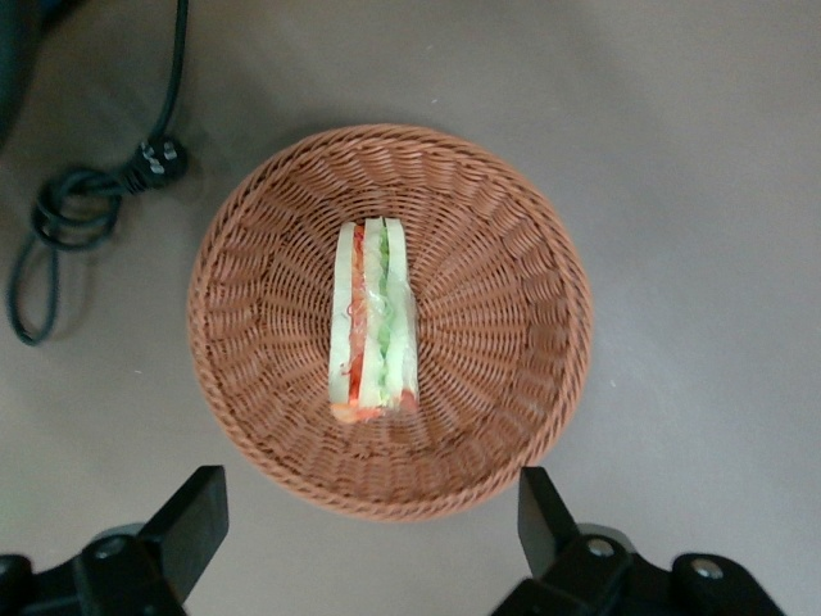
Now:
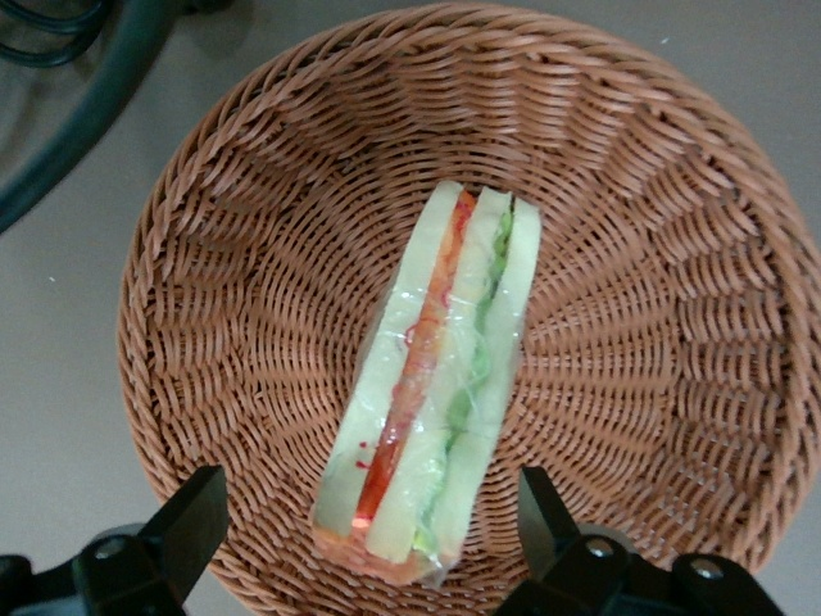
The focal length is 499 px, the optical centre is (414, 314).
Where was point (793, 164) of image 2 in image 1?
[531, 140]
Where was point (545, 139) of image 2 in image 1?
[390, 179]
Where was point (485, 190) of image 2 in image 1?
[368, 220]
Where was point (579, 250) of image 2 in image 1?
[435, 232]
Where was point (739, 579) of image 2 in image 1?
on the gripper
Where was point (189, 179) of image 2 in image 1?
[206, 277]
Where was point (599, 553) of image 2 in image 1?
on the gripper
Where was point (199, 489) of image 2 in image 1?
on the gripper
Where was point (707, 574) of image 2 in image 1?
on the gripper
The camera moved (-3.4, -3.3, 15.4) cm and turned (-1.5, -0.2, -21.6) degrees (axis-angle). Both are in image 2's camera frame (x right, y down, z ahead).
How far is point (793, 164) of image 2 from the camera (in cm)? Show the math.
Same point in image 1: (531, 140)
Lens distortion: small
Corrected for the turn = (531, 140) rotated by (1.5, 0.2, 21.6) degrees = (593, 182)
Parallax in x = 593 - 793 = -200 px
Pixels from centre = 593 - 414 = 179 px
Depth = (focal length * move right - pixels from centre * move ahead) / parallax = (499 * (-3.4) - 179 * 15.4) / (-200) = (-1696.6 - 2756.6) / (-200) = -4453.2 / (-200) = 22.3 cm
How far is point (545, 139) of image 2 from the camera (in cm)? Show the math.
Same point in image 1: (390, 179)
Lens distortion: small
Corrected for the turn = (390, 179) rotated by (1.5, 0.2, 21.6) degrees = (446, 166)
Parallax in x = 446 - 545 = -99 px
Pixels from centre = 446 - 414 = 32 px
Depth = (focal length * move right - pixels from centre * move ahead) / parallax = (499 * (-3.4) - 32 * 15.4) / (-99) = (-1696.6 - 492.8) / (-99) = -2189.4 / (-99) = 22.1 cm
